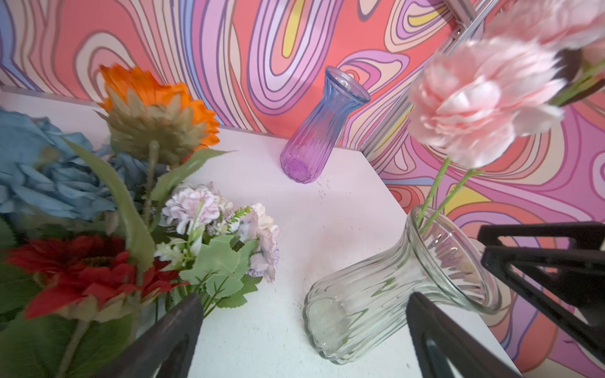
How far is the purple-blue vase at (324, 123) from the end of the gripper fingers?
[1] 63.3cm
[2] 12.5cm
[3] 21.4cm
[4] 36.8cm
4
